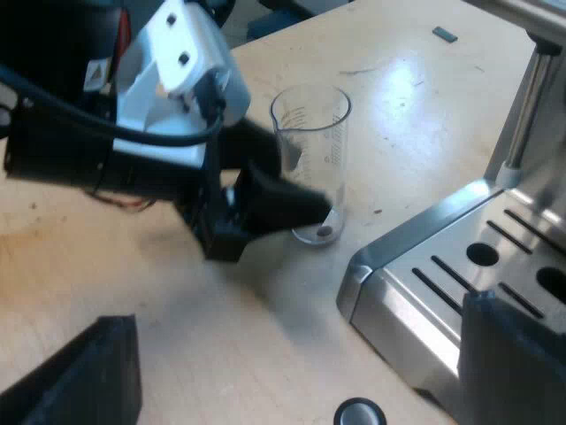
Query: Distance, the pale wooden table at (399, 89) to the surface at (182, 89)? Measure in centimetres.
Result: 33.3
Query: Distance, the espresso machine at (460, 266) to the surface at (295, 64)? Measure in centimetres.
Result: 35.1
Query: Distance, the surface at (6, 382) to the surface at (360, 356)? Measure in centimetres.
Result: 23.2
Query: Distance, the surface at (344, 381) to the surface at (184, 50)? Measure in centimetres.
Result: 21.6
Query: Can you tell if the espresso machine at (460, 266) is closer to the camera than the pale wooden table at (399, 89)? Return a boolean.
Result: True
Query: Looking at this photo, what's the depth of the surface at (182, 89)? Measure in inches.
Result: 10.5
